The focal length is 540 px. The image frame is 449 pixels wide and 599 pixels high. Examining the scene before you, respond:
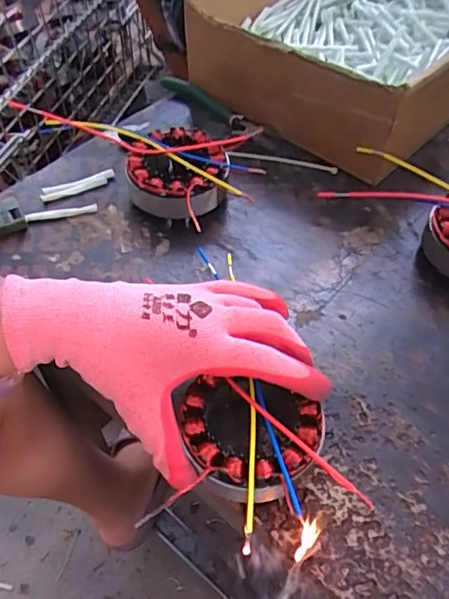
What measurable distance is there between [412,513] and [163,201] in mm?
299

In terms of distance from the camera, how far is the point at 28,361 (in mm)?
293

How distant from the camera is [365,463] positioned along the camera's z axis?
335mm

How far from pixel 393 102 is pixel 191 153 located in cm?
16.5

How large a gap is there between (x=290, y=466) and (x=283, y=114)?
1.171 feet

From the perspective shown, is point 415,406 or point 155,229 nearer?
point 415,406

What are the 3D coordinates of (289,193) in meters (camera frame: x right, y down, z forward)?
(0.058, -0.093, 0.500)

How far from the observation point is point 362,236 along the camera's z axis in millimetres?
468

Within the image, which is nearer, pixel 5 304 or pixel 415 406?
pixel 5 304

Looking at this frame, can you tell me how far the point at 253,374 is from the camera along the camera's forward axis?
11.75 inches

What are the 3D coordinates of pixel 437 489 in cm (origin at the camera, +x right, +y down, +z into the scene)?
(13.1, 11.9, 32.6)

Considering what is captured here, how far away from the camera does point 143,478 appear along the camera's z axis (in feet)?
2.138

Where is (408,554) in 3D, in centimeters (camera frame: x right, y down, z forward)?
(10.6, 14.8, 29.9)

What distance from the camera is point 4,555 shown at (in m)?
0.810

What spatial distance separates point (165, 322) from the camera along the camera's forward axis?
29.2 cm

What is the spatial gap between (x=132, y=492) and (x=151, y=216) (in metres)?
0.349

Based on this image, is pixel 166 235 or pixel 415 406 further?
pixel 166 235

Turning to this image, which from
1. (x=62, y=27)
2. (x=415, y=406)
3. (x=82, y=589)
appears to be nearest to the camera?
(x=415, y=406)

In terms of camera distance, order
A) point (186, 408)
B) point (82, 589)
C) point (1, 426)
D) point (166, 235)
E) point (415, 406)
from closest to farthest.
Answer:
point (186, 408) → point (415, 406) → point (1, 426) → point (166, 235) → point (82, 589)

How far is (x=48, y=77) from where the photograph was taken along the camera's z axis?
1.082m

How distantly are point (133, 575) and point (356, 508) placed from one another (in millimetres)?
603

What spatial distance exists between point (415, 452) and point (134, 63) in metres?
1.362

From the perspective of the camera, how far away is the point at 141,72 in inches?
59.14
